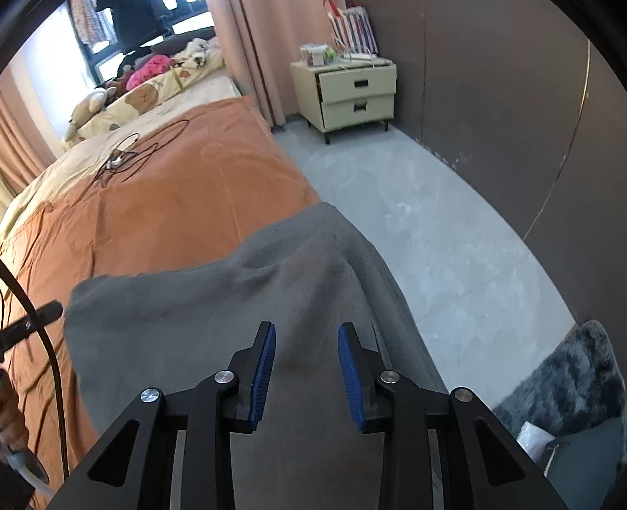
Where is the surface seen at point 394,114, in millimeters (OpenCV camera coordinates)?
(462, -802, 1302)

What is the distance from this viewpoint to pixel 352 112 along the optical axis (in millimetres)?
1256

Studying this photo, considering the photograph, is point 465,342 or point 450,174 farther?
point 450,174

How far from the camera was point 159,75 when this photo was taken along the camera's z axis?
3.673 ft

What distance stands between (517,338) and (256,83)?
1.704 m

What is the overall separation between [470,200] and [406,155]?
1.325 feet

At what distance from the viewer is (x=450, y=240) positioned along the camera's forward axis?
33.38 inches

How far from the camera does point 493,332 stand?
62.7 cm

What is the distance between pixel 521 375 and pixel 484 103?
3.004ft

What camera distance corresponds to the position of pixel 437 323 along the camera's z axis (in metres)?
0.686

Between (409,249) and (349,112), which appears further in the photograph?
(349,112)

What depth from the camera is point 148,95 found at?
3.749 feet

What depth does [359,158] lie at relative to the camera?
121.7 centimetres

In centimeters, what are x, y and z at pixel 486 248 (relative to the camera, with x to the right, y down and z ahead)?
(62.2, -3.2, 80.1)

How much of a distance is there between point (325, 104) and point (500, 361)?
51.65 inches

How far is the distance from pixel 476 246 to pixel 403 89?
34.76 inches

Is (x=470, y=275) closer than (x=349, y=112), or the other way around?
(x=470, y=275)

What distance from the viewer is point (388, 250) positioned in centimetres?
86.4

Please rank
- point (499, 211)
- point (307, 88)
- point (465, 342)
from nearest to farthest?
point (465, 342) → point (499, 211) → point (307, 88)

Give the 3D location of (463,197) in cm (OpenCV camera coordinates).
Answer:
(62.9, -24.6, 96.0)

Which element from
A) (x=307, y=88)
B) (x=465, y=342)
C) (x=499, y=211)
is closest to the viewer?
(x=465, y=342)

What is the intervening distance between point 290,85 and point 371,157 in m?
0.716

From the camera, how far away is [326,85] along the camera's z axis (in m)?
1.099
